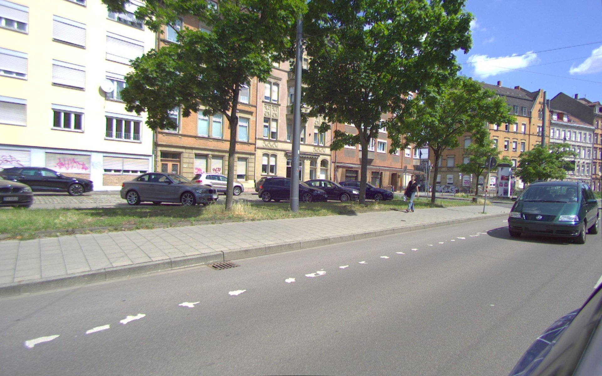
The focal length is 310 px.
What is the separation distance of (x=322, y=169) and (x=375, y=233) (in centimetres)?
2707

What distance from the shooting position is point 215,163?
27.9 m

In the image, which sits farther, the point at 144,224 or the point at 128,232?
the point at 144,224

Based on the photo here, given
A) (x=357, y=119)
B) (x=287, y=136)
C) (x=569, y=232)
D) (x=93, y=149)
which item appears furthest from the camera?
(x=287, y=136)

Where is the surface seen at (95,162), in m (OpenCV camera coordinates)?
(-14.11, -1.50, 21.80)

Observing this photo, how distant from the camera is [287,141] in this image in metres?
32.7

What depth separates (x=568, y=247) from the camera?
7.88 meters

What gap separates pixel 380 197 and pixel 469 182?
4603cm

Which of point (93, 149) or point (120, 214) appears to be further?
point (93, 149)

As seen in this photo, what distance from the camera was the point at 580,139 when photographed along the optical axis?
218 feet

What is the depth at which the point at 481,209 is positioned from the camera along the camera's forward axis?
1770 centimetres

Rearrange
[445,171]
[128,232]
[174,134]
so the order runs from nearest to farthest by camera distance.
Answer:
[128,232] < [174,134] < [445,171]

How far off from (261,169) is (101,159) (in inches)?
538

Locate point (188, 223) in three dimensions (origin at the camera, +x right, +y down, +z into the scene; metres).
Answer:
(-2.99, 1.05, 8.60)

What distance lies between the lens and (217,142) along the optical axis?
27826 mm

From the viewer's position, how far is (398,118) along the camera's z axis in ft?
52.4

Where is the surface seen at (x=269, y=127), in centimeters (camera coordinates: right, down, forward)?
(-279, -556, 3151)

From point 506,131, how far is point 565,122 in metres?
17.2

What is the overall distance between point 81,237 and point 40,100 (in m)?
18.4

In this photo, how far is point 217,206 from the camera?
502 inches

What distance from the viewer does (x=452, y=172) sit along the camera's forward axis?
60.6m

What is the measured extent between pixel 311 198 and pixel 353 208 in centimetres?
369

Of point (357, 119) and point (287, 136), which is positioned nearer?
point (357, 119)
